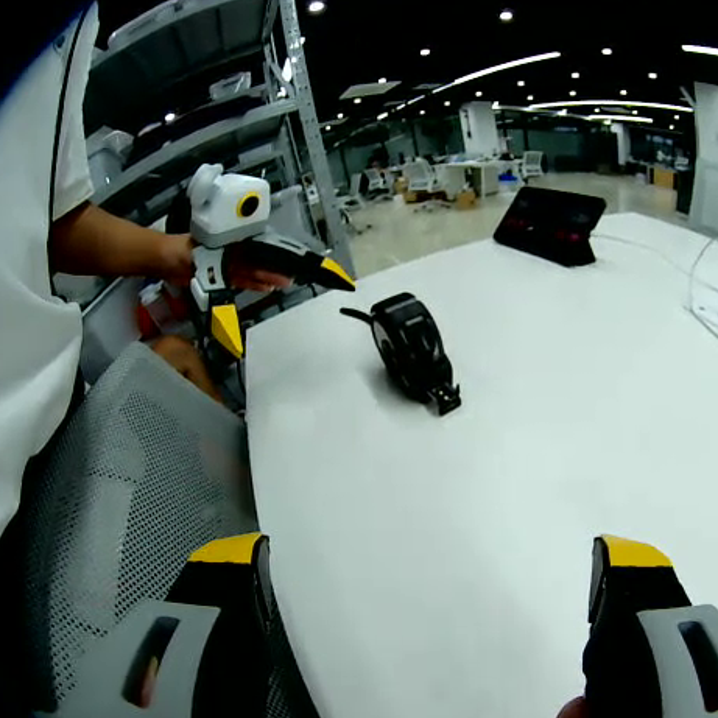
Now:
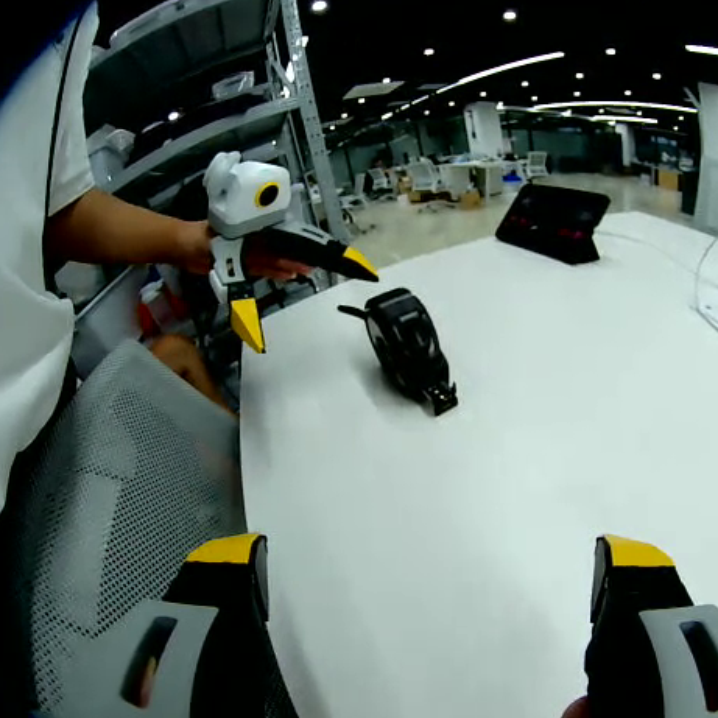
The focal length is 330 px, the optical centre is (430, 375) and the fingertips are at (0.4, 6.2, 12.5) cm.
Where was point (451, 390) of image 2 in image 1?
[455, 391]
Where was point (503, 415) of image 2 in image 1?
[504, 414]
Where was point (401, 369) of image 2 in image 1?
[405, 371]
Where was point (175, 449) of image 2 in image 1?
[182, 451]
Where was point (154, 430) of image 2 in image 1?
[164, 433]
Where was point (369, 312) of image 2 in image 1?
[375, 316]
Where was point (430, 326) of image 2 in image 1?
[435, 330]
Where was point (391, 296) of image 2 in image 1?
[396, 301]
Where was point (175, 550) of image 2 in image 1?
[186, 551]
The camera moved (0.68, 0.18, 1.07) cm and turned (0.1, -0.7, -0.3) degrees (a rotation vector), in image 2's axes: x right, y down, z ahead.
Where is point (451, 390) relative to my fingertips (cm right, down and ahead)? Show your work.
Match in image 1: (455, 391)
Lens distortion: small
Corrected for the turn = (455, 391) rotated by (-0.1, 0.7, 0.3) degrees = (459, 392)
Parallax in x = 459 − 451 = 8 px, too small to triangulate
Depth ≈ 27.7 cm
Right of the camera = (x − centre x) × depth ÷ focal length = (451 − 430) × 27.7 ÷ 330 = 1.8 cm
Down from the camera = (y − centre y) × depth ÷ focal length = (390 − 375) × 27.7 ÷ 330 = 1.3 cm
From the fingertips = (right, down, depth) − fingertips = (1.8, 1.3, 27.7) − (0.4, 6.2, 12.5) = (1.4, -4.9, 15.2) cm
If I closed now, would that point be between the fingertips? no
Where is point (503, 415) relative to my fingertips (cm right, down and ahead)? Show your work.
Match in image 1: (504, 414)
Lens distortion: small
Corrected for the turn = (504, 414) rotated by (-0.1, 0.7, 0.3) degrees = (508, 415)
Parallax in x = 508 − 503 = 5 px, too small to triangulate
Depth ≈ 26.5 cm
Right of the camera ≈ 6.0 cm
Down from the camera ≈ 3.3 cm
From the fingertips = (right, down, depth) − fingertips = (6.0, 3.3, 26.5) − (0.4, 6.2, 12.5) = (5.6, -2.9, 14.0) cm
If I closed now, would that point be between the fingertips? no
